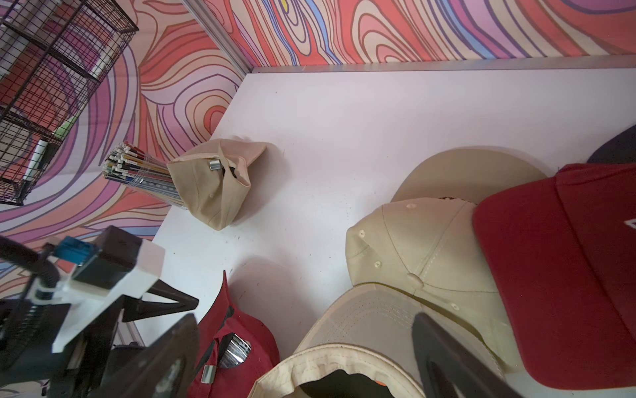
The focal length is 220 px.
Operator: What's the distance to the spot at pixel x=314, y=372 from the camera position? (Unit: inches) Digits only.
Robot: 9.8
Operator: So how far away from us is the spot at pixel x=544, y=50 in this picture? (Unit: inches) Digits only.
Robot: 13.0
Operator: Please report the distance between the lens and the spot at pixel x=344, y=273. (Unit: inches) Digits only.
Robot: 13.4
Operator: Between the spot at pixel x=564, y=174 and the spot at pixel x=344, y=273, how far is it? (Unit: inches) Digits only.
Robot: 10.5
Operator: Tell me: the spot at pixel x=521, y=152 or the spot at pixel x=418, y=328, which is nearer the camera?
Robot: spot at pixel x=418, y=328
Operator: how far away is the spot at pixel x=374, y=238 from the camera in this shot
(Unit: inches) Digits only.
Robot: 9.9
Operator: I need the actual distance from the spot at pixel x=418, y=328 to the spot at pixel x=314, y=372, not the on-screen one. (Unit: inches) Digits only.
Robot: 8.2
